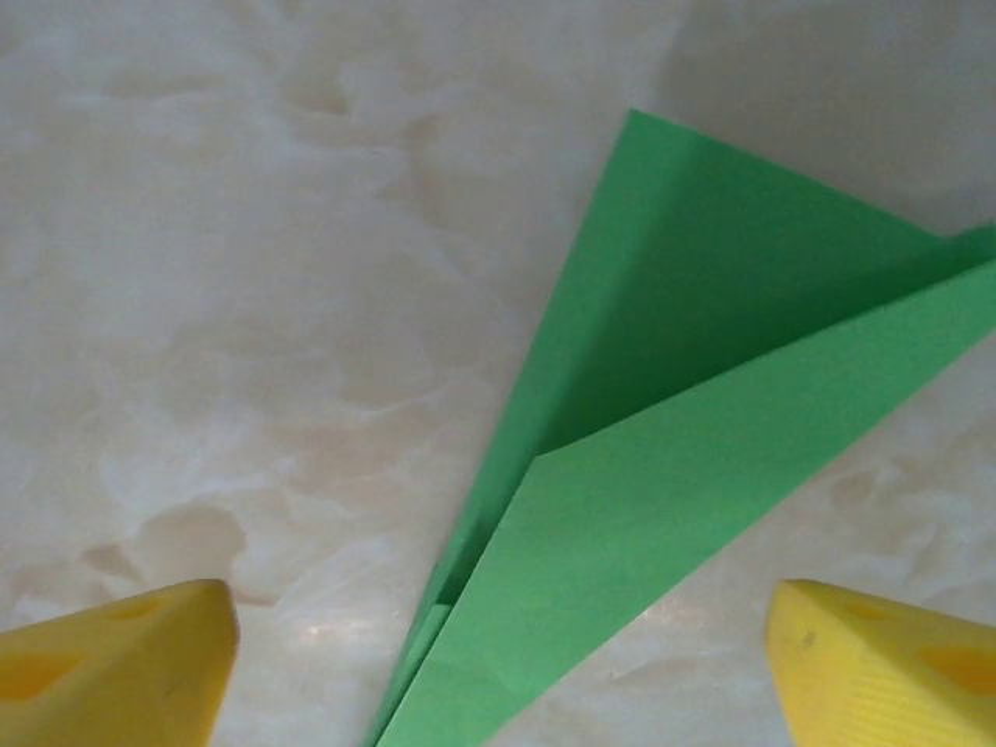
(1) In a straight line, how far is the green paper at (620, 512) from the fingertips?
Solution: It measures 31mm.
